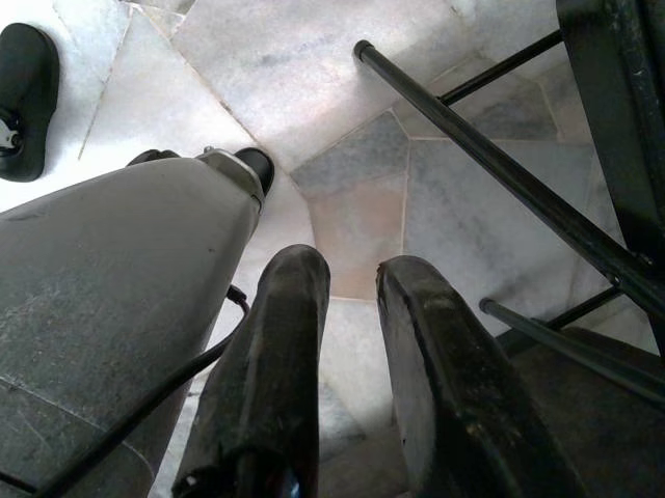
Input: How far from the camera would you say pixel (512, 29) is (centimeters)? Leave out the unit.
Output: 59.5
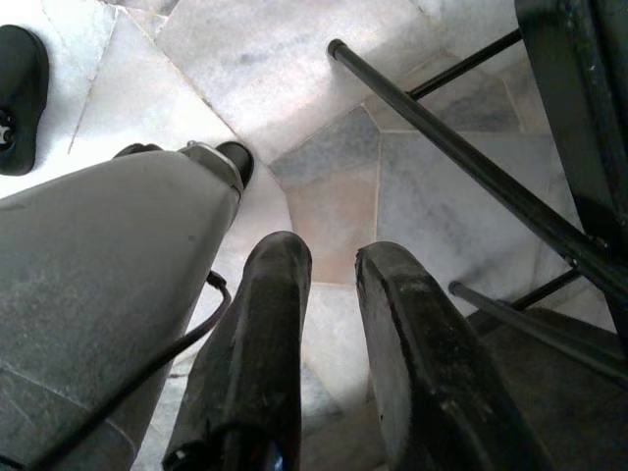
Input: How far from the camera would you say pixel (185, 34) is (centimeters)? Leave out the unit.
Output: 55.8
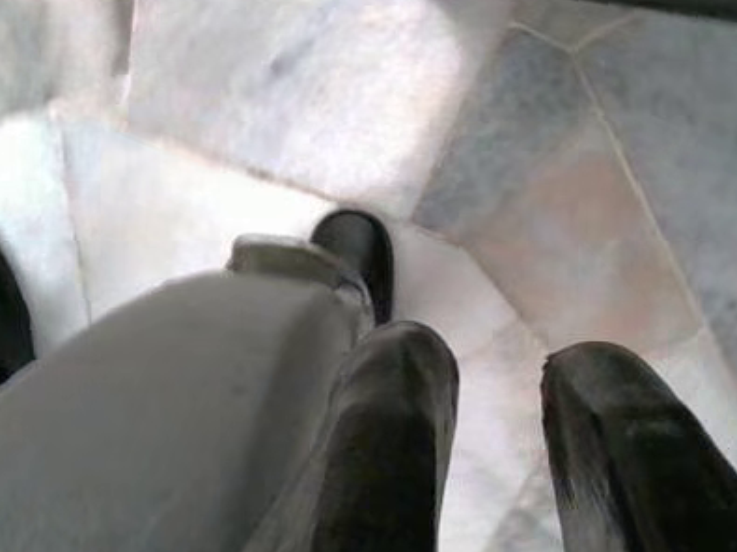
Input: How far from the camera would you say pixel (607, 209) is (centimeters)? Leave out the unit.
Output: 60.8
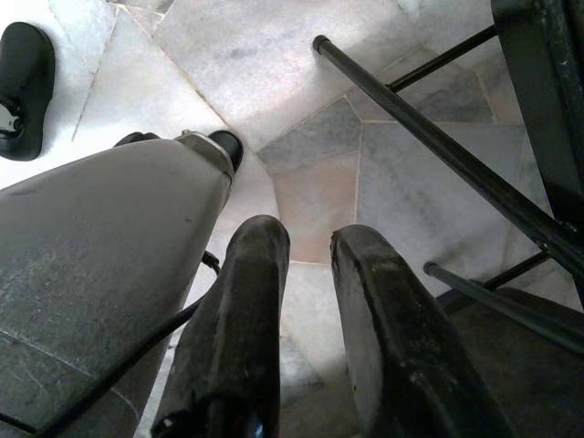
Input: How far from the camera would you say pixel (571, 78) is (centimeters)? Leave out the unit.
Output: 20.8
